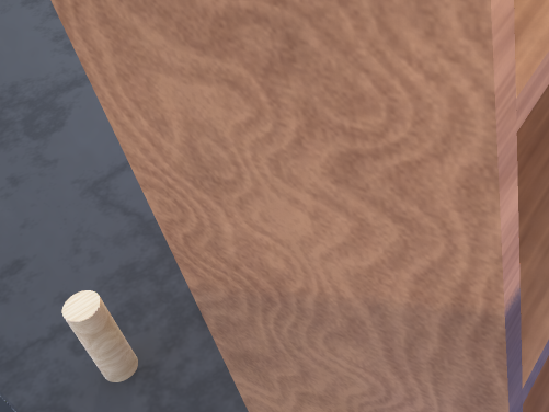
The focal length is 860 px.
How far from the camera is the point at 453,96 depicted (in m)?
0.264

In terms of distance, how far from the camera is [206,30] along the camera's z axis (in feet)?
1.033

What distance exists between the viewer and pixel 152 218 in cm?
81.2

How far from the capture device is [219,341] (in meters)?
0.528

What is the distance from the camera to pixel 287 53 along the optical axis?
0.297 metres

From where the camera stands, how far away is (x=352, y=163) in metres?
0.319

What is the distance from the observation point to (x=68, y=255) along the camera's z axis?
802mm

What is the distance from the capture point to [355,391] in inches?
18.30
